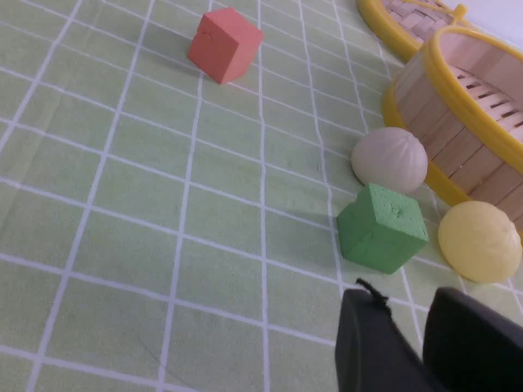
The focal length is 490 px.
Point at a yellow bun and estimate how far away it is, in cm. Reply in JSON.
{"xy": [480, 240], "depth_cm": 30.4}
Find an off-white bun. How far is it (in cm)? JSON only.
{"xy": [389, 159], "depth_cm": 33.0}
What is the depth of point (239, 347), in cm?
21.8
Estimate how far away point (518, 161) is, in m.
0.335
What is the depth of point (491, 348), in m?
0.092
